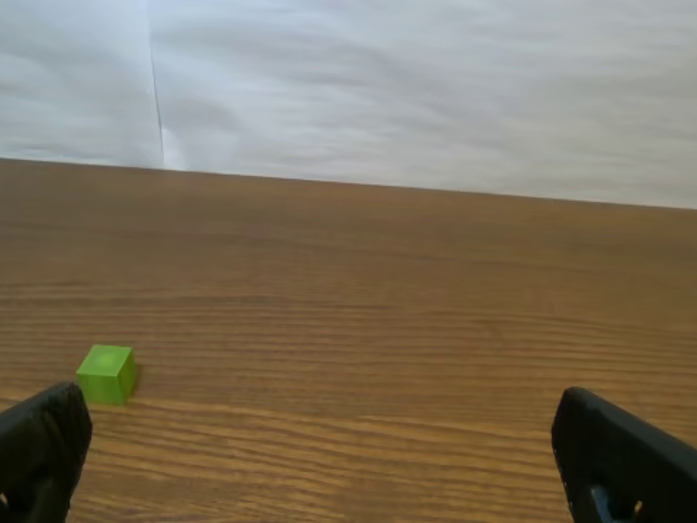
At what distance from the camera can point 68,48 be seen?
0.548 metres

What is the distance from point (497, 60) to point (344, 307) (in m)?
0.354

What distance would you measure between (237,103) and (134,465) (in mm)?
448

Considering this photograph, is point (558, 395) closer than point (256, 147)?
Yes

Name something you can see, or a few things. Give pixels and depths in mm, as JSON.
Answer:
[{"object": "green cube", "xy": [106, 372], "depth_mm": 291}]

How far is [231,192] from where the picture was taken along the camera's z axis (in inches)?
23.21

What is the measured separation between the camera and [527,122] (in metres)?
0.598

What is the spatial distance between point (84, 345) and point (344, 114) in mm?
399

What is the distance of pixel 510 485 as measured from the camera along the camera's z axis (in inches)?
11.10

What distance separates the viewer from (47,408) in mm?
82

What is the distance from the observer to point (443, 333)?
39.6 centimetres

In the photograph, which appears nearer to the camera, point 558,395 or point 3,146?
point 558,395

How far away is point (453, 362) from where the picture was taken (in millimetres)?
367

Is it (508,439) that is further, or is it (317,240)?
(317,240)

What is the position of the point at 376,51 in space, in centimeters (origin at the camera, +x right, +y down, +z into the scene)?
(3.2, -24.2, 55.3)

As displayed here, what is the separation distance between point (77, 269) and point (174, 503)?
267 mm

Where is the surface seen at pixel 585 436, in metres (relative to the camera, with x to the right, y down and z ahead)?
(0.044, 0.032, 0.090)

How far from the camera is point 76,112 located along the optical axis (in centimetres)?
59.0
